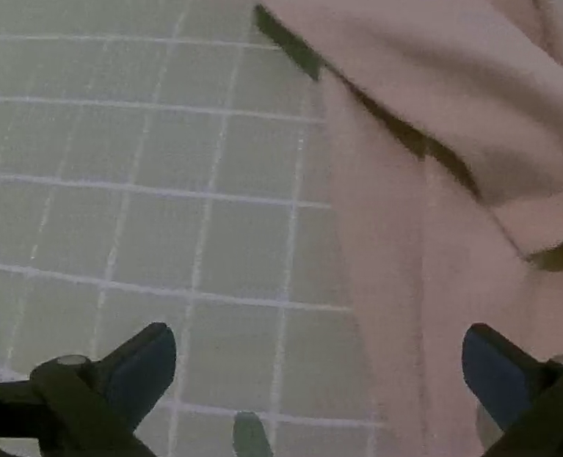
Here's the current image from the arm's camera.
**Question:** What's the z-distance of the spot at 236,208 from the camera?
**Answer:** about 0.239m

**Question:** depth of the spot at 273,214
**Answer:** about 0.239m

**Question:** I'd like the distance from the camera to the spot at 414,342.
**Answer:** about 0.213m

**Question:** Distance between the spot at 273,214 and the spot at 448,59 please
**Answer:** about 0.112m

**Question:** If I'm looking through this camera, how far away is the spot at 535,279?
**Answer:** about 0.221m

